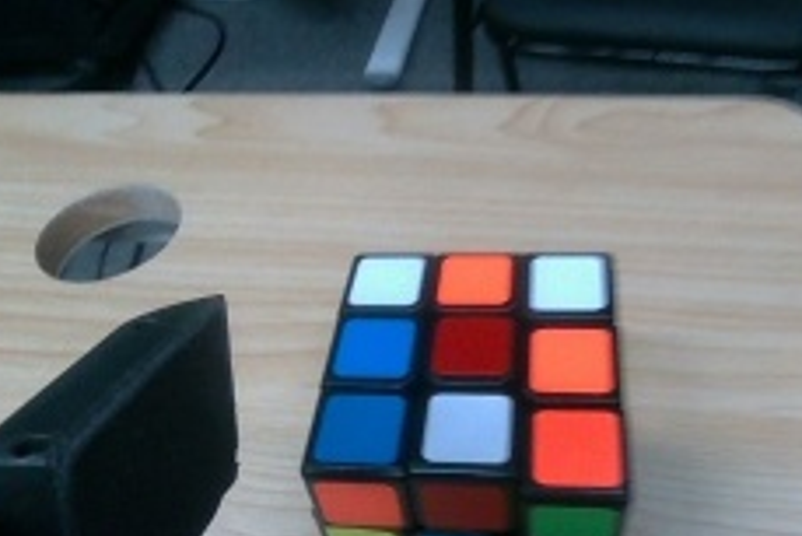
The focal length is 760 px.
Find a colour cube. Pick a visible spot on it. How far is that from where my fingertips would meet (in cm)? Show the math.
Where the fingertips would meet: at (524, 348), depth ≈ 11.2 cm
Colour cube: at (467, 453), depth ≈ 12.7 cm
Ahead = object depth - fingertip depth = 12.7 - 11.2 = 1.5 cm
Right of the fingertips ≈ -0.8 cm
Down from the fingertips ≈ 1.8 cm
Straight-line distance = √(ahead² + right² + down²) = √(1.5² + (-0.8)² + 1.8²) = 2.5 cm
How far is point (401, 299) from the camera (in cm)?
15.4
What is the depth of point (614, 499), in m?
0.123
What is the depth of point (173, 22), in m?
1.721
